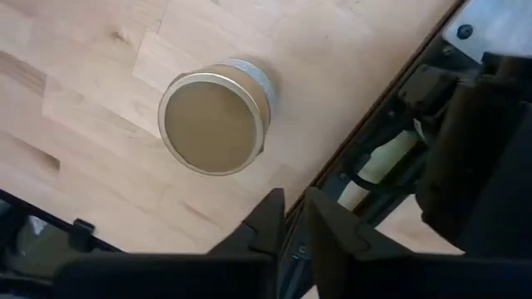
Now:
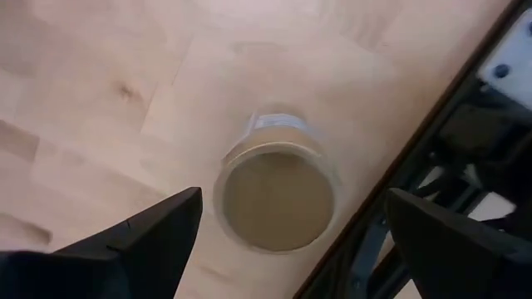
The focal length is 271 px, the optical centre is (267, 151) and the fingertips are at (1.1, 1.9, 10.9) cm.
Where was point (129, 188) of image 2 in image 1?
[123, 126]
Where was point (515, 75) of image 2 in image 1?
[478, 35]
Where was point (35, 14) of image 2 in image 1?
out of view
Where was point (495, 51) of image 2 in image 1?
[460, 9]
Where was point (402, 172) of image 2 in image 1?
[364, 131]
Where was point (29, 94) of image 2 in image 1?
[36, 33]
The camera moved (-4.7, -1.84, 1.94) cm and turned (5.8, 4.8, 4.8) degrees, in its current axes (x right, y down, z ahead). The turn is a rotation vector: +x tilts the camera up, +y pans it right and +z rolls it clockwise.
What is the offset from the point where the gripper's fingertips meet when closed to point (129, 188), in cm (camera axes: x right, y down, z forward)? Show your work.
Match in image 1: (123, 126)
Lens distortion: small
Without the rotation = (123, 126) rotated by (-5.8, -4.8, -4.8) degrees = (92, 167)
Disparity in x = 92 - 129 = -37 px
Pixels from centre = 92 - 267 = -175 px
Depth = (focal length × move right - pixels from centre × move ahead) / disparity = (271 × (-4.7) - (-175) × 1.94) / (-37) = (-1273.7 - (-339.5)) / (-37) = -934.2 / (-37) = 25.2 cm
Right of the camera = (x - centre x) × depth / focal length = (129 - 267) × 25.2 / 271 = -12.8 cm
Down from the camera = (y - centre y) × depth / focal length = (188 - 151) × 25.2 / 271 = 3.4 cm
From the fingertips = (right, down, depth) - fingertips = (-12.8, 3.4, 25.2) - (1.1, 1.9, 10.9) = (-13.9, 1.5, 14.3) cm
Between the fingers? no
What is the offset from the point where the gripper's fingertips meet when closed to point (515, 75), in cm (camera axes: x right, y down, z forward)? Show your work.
Match in image 1: (478, 35)
Lens distortion: small
Without the rotation = (478, 35) rotated by (-5.8, -4.8, -4.8) degrees = (429, 57)
Disparity in x = 429 - 515 = -86 px
Pixels from centre = 429 - 267 = 162 px
Depth = (focal length × move right - pixels from centre × move ahead) / disparity = (271 × (-4.7) - 162 × 1.94) / (-86) = (-1273.7 - 314.28) / (-86) = -1587.98 / (-86) = 18.5 cm
Right of the camera ≈ 17.2 cm
Down from the camera ≈ -5.2 cm
From the fingertips = (right, down, depth) - fingertips = (17.2, -5.2, 18.5) - (1.1, 1.9, 10.9) = (16.1, -7.1, 7.6) cm
Between the fingers? no
